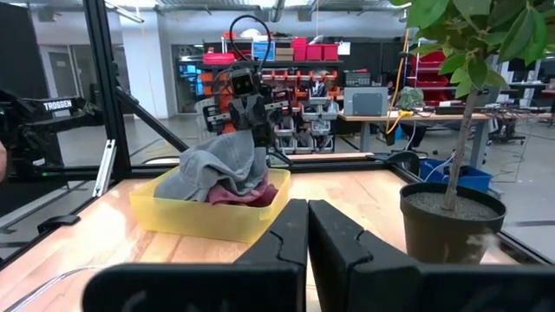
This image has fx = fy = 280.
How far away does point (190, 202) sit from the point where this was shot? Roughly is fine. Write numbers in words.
Forty-four centimetres.
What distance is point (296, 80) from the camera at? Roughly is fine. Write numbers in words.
Two hundred twenty-nine centimetres.
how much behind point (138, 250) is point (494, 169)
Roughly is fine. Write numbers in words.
Two hundred eighty-nine centimetres.
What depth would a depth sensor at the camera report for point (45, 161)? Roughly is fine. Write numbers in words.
Seventy-five centimetres.
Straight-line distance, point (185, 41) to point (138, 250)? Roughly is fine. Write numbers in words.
Five hundred thirty-seven centimetres.
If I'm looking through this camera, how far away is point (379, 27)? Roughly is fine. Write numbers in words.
Four hundred eighty-one centimetres.
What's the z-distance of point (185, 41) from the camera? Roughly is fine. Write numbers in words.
Five hundred seven centimetres.
